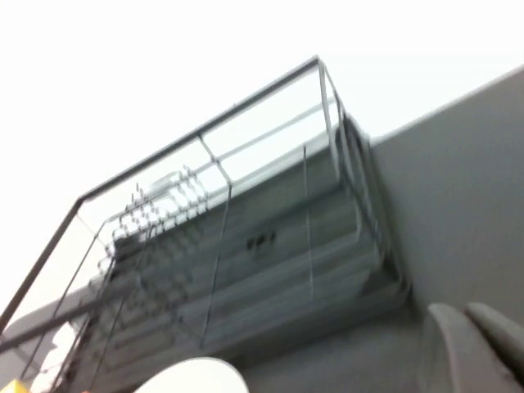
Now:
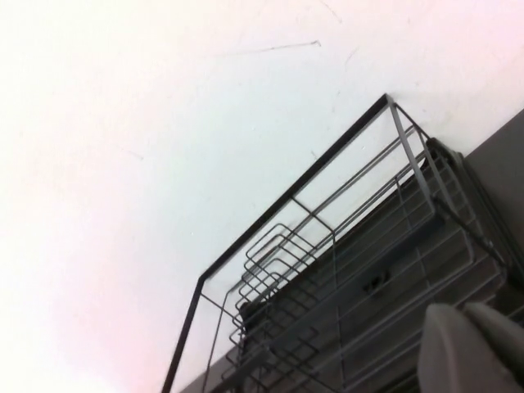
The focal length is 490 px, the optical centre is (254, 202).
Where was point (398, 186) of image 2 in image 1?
[304, 155]
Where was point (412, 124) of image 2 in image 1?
[334, 95]
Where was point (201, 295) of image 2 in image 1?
[76, 217]
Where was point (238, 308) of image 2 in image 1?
[115, 237]
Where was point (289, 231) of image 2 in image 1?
[188, 171]
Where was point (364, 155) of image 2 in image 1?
[282, 115]
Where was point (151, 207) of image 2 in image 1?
[40, 107]
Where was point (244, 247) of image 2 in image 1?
[136, 176]
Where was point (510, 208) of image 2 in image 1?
[402, 200]
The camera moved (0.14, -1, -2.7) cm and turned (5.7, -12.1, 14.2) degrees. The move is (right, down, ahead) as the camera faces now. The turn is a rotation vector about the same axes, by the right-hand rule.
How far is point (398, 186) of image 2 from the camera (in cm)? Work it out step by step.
In image 1: (304, 155)
Lens distortion: small
With the camera's turn undone = (304, 155) rotated by (-5.7, 12.1, -14.2) degrees = (403, 178)
Shift in y = 178 - 186 = -8 px, too small to triangulate
Depth ~ 65.9 cm
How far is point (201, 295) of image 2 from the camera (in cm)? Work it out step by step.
In image 1: (76, 217)
Lens distortion: small
With the camera's turn undone = (76, 217) rotated by (-5.7, 12.1, -14.2) degrees = (199, 293)
Shift in x = 199 - 201 = -2 px, too small to triangulate
Depth ~ 80.9 cm
